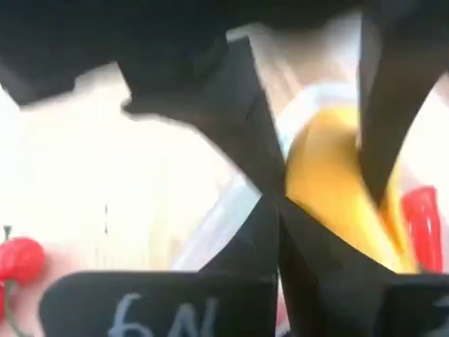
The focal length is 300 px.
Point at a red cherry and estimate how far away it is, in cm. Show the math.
Location: (16, 261)
Edge pixels: (14, 280), (18, 237)
Size in the image = √((18 − 14)² + (280 − 237)²) = 43 px
True size ≈ 2.3 cm
Depth = focal length × true size ÷ size in the image = 300 × 2.3 ÷ 43 = 16.0 cm
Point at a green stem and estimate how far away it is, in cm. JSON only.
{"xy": [10, 284], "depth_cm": 16.3}
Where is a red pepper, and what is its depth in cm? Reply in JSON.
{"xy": [419, 200], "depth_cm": 19.4}
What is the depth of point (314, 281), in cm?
6.2
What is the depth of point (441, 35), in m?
0.068
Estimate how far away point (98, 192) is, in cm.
21.5
